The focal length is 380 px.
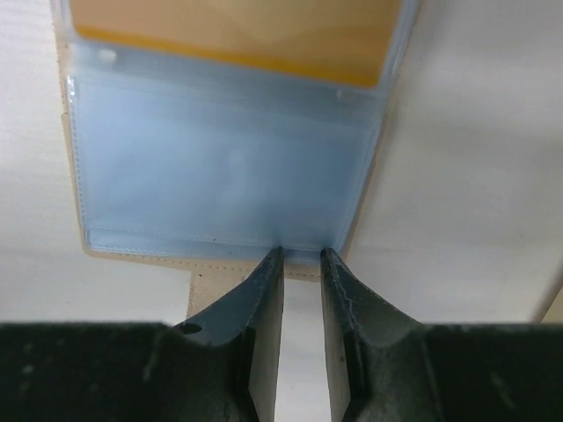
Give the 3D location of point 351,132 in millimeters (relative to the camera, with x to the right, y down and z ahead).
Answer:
(23, -26, 126)

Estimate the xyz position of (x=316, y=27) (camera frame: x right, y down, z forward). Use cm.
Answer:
(1.0, -5.3, 10.9)

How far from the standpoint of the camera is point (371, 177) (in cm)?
13.5

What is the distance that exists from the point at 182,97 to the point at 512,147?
11.3 centimetres

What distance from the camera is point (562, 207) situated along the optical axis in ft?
0.458

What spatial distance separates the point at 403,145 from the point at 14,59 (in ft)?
0.411

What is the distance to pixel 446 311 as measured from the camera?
6.67 inches

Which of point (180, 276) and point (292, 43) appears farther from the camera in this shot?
point (180, 276)

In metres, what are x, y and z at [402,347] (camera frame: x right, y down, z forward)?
(0.012, 0.014, 0.038)

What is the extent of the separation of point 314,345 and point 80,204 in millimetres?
119

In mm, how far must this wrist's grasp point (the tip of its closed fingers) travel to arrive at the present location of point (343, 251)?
18

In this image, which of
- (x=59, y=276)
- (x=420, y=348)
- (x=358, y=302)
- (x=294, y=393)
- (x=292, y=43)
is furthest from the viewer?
(x=294, y=393)

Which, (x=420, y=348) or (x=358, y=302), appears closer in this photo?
(x=420, y=348)

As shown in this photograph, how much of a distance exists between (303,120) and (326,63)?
19mm

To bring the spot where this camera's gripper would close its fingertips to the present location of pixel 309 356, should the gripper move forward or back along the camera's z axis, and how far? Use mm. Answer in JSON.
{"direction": "forward", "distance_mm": 38}

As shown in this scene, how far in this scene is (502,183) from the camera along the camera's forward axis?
0.135m

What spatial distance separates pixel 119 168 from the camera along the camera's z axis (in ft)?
0.439

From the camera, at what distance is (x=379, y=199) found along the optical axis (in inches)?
5.53

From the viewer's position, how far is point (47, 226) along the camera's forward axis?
0.151 meters

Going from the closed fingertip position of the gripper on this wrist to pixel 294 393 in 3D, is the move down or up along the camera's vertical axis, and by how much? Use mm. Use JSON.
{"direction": "down", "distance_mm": 80}

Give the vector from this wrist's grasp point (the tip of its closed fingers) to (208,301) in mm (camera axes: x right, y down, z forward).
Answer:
(-39, 22, 18)

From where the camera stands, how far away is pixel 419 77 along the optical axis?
11.7 centimetres

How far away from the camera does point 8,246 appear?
0.156 metres

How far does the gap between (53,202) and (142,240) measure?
0.114ft

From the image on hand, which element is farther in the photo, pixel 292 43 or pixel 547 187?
pixel 547 187

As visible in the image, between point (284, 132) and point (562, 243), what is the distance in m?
0.123

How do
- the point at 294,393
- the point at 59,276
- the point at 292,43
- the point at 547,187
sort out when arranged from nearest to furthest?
the point at 292,43, the point at 547,187, the point at 59,276, the point at 294,393
